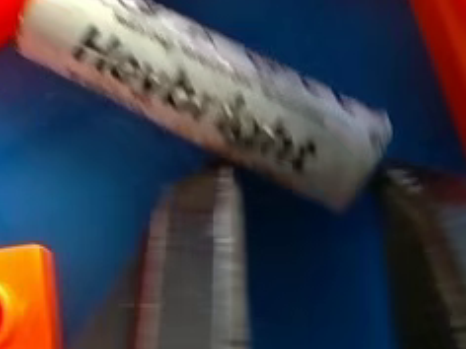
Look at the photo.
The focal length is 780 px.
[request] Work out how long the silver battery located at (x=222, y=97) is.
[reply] 1.8 inches.
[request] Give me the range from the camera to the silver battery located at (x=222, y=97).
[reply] 3.7 inches.
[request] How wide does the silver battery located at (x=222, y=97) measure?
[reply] 0.5 inches.
